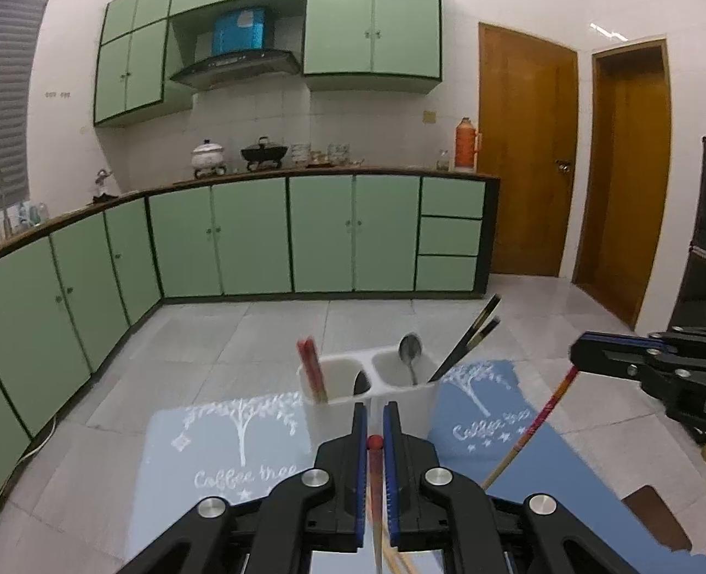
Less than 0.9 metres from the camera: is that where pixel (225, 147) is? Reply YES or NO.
NO

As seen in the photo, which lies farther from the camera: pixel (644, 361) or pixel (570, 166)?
Pixel (570, 166)

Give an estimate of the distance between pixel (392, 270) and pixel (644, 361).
About 1.88 metres

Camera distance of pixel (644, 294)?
About 1.57 metres

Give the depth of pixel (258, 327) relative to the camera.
About 1.76 metres

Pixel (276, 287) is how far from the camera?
About 2.03 metres

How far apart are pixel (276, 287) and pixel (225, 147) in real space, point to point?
About 1.15 metres

